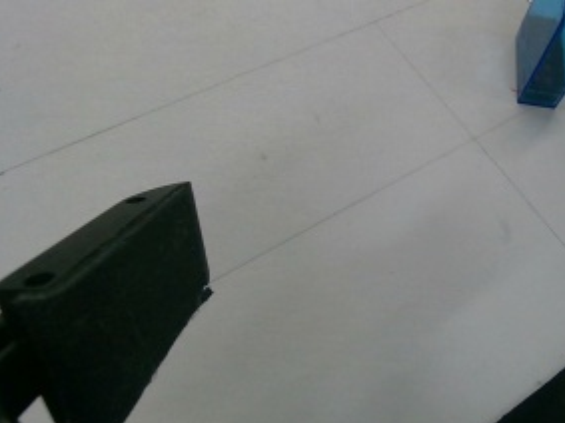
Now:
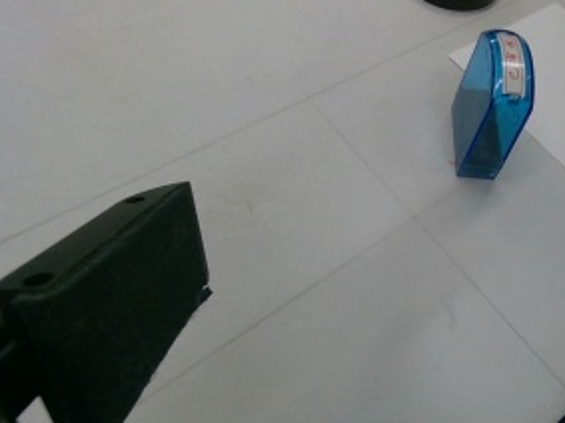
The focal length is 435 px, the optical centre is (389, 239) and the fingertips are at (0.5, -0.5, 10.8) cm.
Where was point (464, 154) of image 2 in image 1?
[527, 79]
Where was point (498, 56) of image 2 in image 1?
out of view
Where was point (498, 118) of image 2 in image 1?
out of view
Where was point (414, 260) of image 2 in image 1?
[471, 177]
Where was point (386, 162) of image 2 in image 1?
[448, 86]
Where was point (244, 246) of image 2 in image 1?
[310, 153]
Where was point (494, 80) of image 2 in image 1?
out of view
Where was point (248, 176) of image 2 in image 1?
[316, 90]
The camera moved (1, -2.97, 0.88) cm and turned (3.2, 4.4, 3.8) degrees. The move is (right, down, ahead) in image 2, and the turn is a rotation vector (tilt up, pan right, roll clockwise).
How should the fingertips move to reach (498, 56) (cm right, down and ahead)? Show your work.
Match in image 1: out of view, so can't triangulate
Depth ≈ 18.9 cm
Right of the camera = (x - centre x) × depth / focal length = (498 - 389) × 18.9 / 435 = 4.7 cm
Down from the camera = (y - centre y) × depth / focal length = (56 - 239) × 18.9 / 435 = -8.0 cm
From the fingertips = (right, down, depth) - fingertips = (4.7, -8.0, 18.9) - (0.5, -0.5, 10.8) = (4.2, -7.5, 8.1) cm
Would closing now pinch that exact spot? no
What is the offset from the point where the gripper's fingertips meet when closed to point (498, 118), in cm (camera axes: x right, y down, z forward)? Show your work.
Match in image 1: out of view, so can't triangulate
Depth ≈ 18.9 cm
Right of the camera = (x - centre x) × depth / focal length = (498 - 389) × 18.9 / 435 = 4.7 cm
Down from the camera = (y - centre y) × depth / focal length = (118 - 239) × 18.9 / 435 = -5.3 cm
From the fingertips = (right, down, depth) - fingertips = (4.7, -5.3, 18.9) - (0.5, -0.5, 10.8) = (4.2, -4.8, 8.1) cm
Would closing now pinch that exact spot? no
